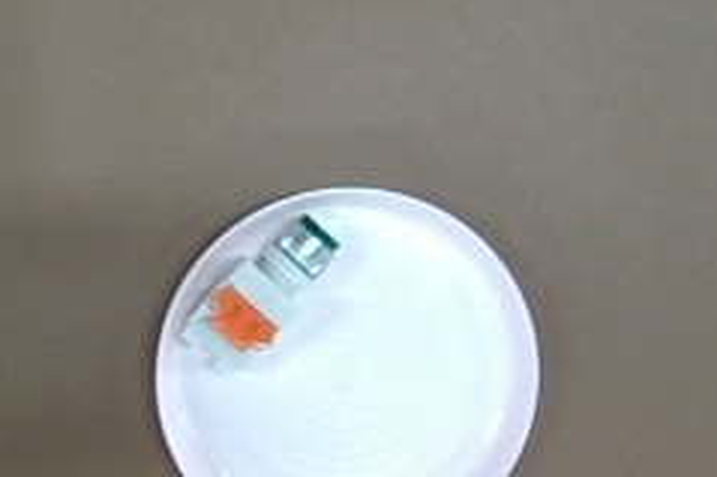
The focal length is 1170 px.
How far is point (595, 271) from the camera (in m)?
0.58
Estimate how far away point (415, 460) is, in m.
0.58
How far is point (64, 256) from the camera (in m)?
0.56
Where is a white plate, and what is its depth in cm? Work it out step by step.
Pixel: (364, 436)
Opposite edges: (157, 376), (538, 376)
Span in pixels = 538 − 157 = 381 px
Physical span ≈ 18.7 cm
Depth = focal length × physical span / span in pixels = 1170 × 18.7 / 381 = 57.4 cm
